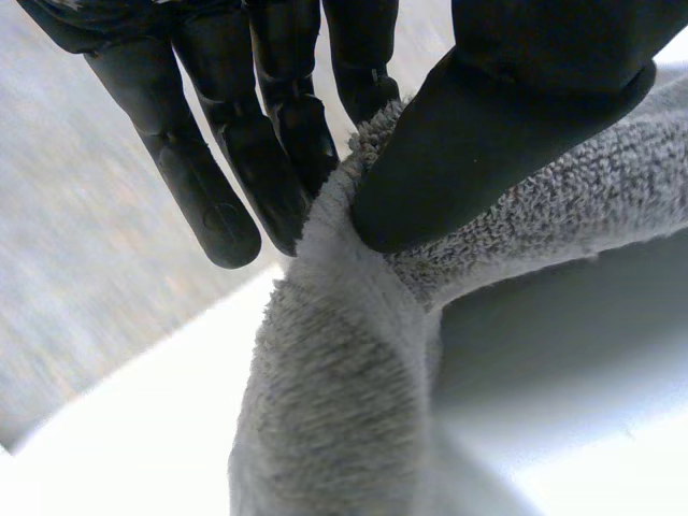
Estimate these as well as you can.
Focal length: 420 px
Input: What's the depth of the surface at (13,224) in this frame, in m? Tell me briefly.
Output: Roughly 0.497 meters.
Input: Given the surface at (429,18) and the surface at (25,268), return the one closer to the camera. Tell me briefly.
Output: Going with the surface at (25,268).
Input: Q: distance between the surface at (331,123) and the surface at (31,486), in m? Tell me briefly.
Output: I get 0.597 meters.
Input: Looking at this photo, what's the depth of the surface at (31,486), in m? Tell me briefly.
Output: The camera is 0.483 meters from the surface at (31,486).
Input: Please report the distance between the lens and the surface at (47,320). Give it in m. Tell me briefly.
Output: The camera is 0.521 meters from the surface at (47,320).
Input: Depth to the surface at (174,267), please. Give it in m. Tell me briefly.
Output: 0.569 meters from the camera.
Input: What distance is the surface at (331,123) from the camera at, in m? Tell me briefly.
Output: I'd estimate 0.631 meters.
